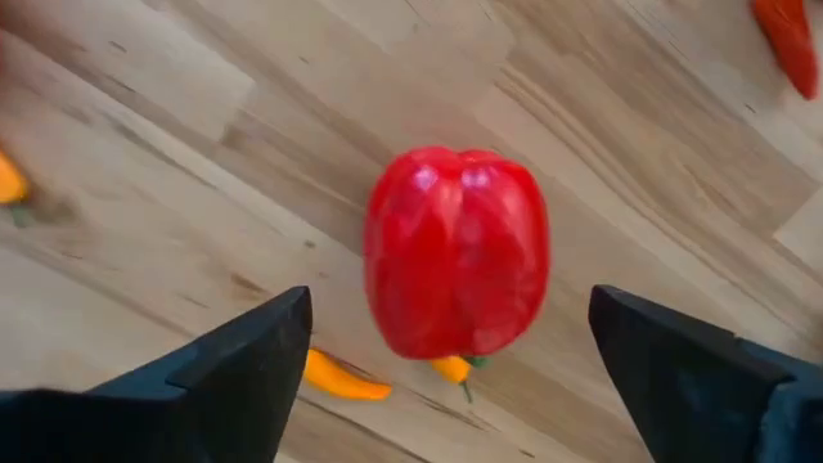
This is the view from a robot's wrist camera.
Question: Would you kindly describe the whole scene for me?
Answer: A shiny red bell pepper sits near the middle of a light wooden surface, with dark gripper fingers on either side of it. A few smaller orange and red peppers are scattered around, some of them partly out of view.

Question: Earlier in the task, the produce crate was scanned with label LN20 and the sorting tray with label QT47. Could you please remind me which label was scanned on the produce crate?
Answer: Label LN20

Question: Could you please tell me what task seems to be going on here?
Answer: The gripper seems to be reaching to pick up a red bell pepper.

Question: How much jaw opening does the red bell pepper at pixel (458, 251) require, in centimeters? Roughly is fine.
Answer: 7 cm

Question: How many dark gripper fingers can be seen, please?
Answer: Two dark gripper fingers can be seen.

